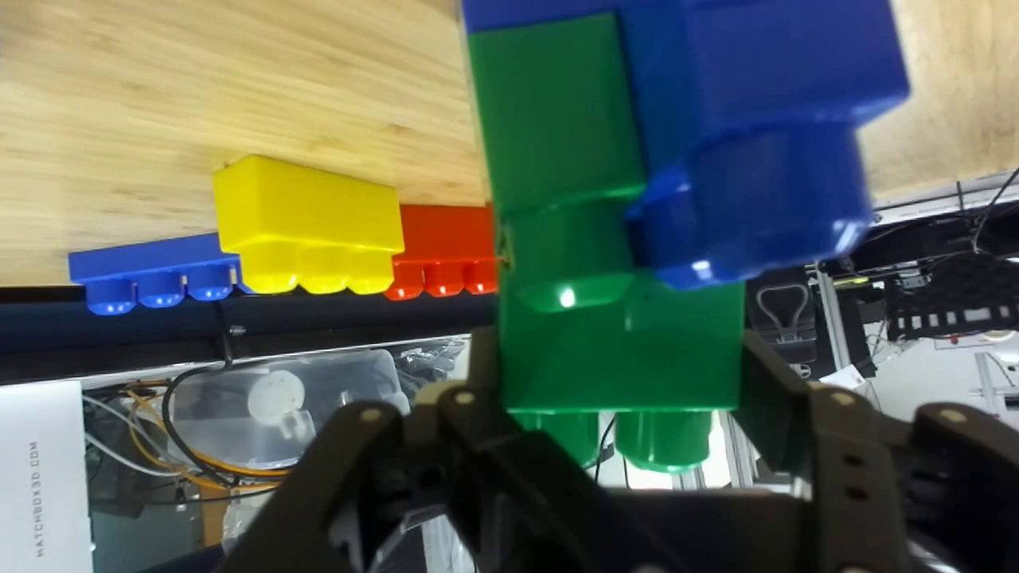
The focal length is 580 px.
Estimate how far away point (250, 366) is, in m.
0.83
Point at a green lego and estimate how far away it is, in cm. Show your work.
Pixel: (546, 66)
Endpoints: (489, 176), (640, 153)
Size in the image = √((640 − 489)² + (176 − 153)²) = 153 px
Actual size ≈ 3.2 cm
Distance = focal length × actual size ÷ size in the image = 580 × 3.2 ÷ 153 = 12.1 cm
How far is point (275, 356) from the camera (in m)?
0.74
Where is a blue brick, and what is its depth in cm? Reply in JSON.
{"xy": [129, 275], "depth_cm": 37.4}
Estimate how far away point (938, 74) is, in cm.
29.9
